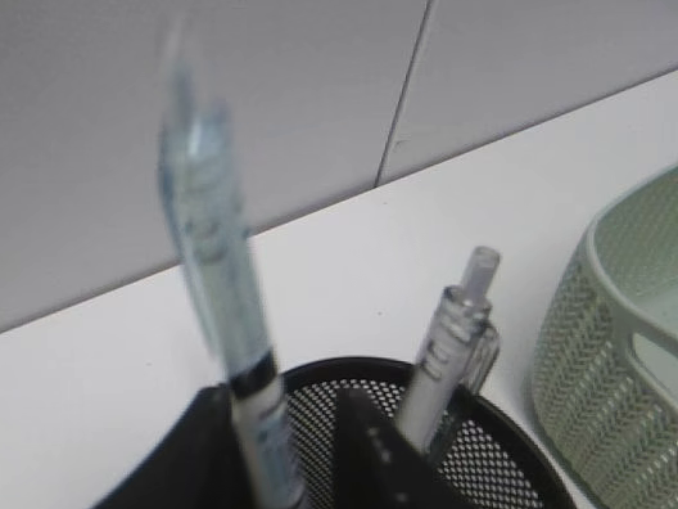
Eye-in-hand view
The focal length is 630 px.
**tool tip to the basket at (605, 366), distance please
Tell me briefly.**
About 13.5 centimetres straight-line.

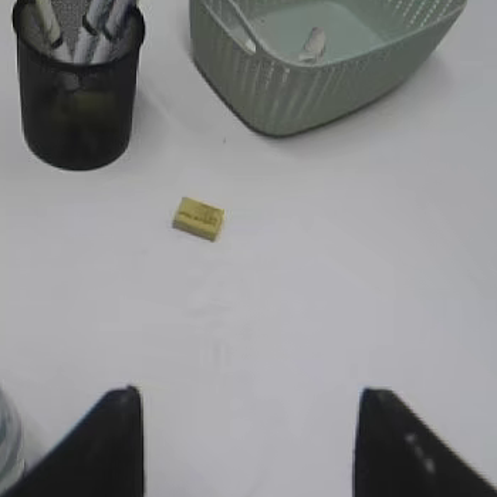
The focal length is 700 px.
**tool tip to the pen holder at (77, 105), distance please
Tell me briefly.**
About 37.2 centimetres straight-line.

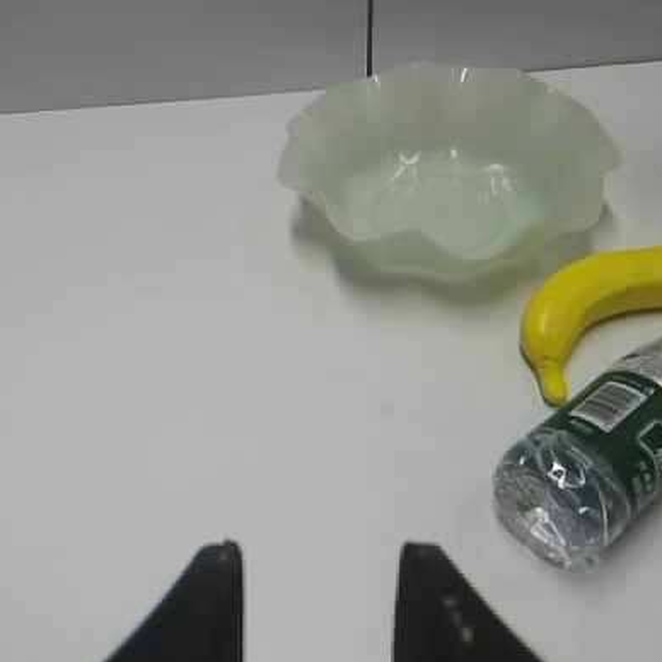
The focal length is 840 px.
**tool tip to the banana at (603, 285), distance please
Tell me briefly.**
About 41.3 centimetres straight-line.

